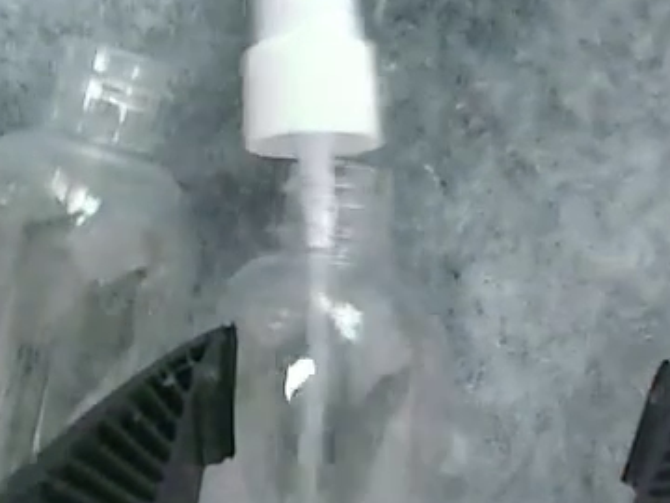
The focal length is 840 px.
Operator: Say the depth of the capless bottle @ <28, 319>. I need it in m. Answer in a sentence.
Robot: The depth of the capless bottle @ <28, 319> is 0.134 metres.
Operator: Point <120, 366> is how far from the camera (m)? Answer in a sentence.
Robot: Point <120, 366> lies at roughly 0.148 metres from the camera.
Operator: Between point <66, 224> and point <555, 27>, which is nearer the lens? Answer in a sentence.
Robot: Of point <66, 224> and point <555, 27>, the one nearer the lens is point <66, 224>.
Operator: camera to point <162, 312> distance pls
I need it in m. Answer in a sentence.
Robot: In camera coordinates, point <162, 312> has a depth of 0.152 metres.
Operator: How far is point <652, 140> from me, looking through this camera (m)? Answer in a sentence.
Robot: The distance from the camera to point <652, 140> is 0.164 metres.
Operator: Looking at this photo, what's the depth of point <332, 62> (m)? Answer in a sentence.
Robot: From where the picture was taken, point <332, 62> is about 0.139 metres away.
